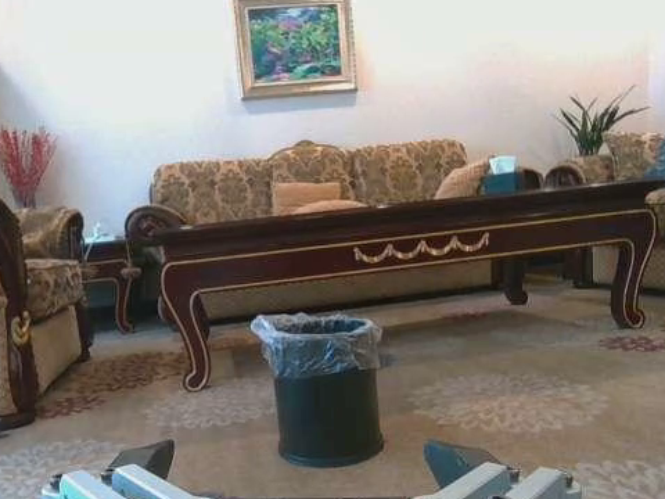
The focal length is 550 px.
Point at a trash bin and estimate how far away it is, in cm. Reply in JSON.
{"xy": [320, 356], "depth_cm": 104.8}
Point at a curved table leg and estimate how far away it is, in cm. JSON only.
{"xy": [635, 252], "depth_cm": 186.3}
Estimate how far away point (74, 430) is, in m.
1.475
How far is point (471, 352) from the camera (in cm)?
182.7
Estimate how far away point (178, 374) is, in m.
1.964
